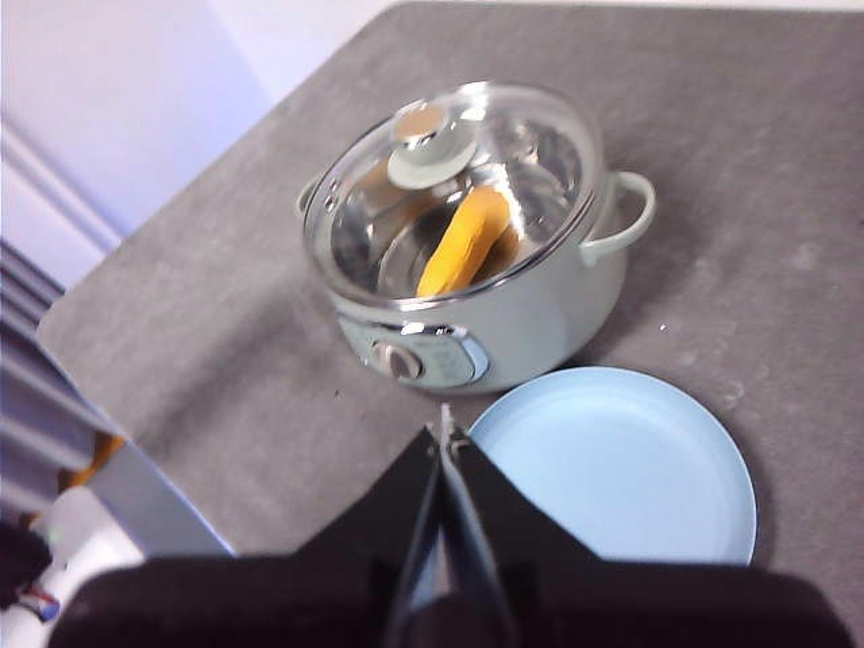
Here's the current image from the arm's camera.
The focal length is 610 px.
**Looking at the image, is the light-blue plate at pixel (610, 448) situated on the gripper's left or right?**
right

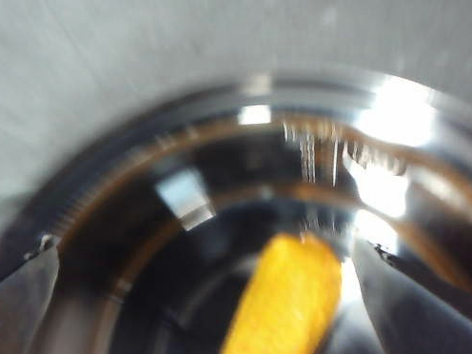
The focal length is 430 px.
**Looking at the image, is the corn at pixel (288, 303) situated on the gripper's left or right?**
right

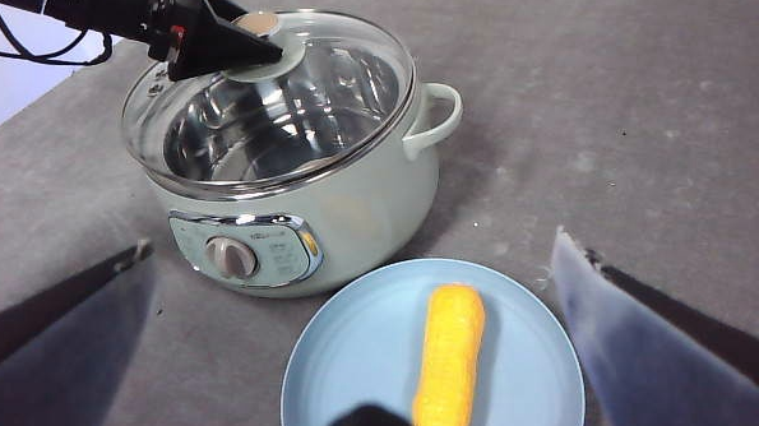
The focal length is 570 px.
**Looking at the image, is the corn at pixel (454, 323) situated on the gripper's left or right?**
right

